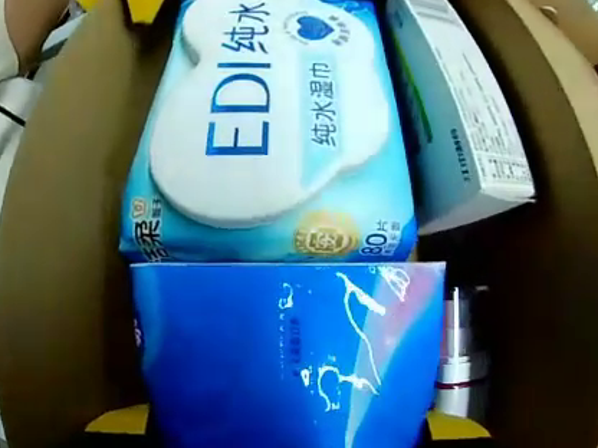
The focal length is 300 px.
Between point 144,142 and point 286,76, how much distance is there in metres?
0.051

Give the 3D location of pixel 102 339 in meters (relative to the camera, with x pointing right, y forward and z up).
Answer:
(-0.062, 0.075, -0.034)

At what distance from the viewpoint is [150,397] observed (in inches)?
2.72

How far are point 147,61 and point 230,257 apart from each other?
0.098m

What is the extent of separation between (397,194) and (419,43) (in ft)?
0.237

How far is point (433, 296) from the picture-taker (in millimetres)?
83

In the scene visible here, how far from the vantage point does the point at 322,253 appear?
0.089m

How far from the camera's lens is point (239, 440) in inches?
2.53

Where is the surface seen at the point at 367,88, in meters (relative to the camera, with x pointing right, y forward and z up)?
(0.023, 0.092, 0.046)

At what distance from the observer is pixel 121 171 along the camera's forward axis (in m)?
0.094

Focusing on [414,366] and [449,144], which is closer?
[414,366]

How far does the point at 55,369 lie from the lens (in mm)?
51

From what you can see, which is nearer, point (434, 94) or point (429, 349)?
point (429, 349)

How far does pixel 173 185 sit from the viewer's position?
7.7 cm

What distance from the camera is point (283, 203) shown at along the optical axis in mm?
79

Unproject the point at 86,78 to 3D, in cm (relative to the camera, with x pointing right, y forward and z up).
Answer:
(-6.4, 7.0, 5.0)

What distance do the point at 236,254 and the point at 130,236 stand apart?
0.115 ft

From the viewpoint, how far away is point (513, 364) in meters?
0.086

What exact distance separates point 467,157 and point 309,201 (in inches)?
2.17

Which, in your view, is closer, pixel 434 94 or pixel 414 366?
pixel 414 366

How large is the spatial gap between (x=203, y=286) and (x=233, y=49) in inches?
3.09
